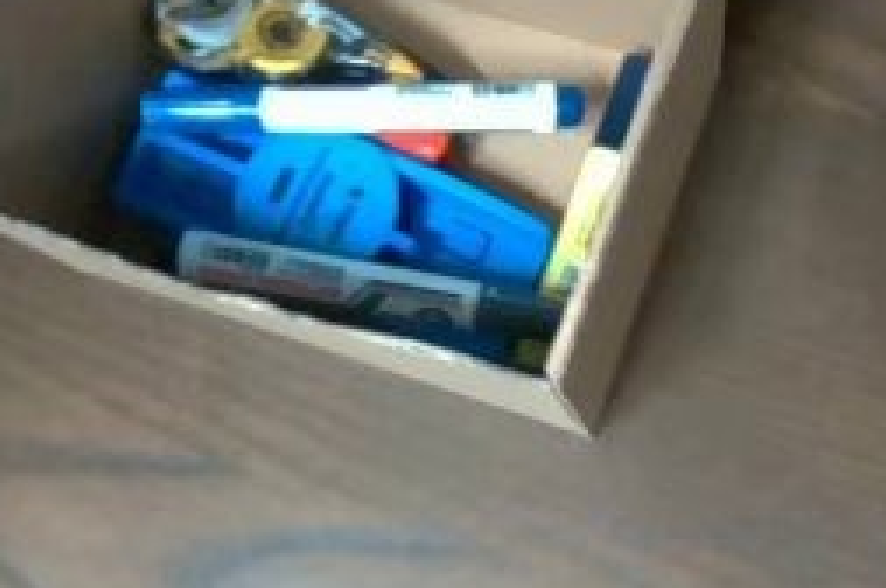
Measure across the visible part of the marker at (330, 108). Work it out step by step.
Physical size ≈ 14.4 cm
Edge pixels: (141, 108), (583, 108)
Size in pixels = 583 - 141 = 442 px
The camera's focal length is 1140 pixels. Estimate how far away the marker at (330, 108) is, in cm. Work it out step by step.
Depth = focal length × physical size / size in pixels = 1140 × 14.4 / 442 = 37.1 cm
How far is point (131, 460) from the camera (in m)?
0.390
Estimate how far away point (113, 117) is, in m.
0.376
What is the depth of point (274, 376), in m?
0.389
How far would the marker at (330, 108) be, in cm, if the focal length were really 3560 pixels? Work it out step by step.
Depth = focal length × physical size / size in pixels = 3560 × 14.4 / 442 = 116.0 cm
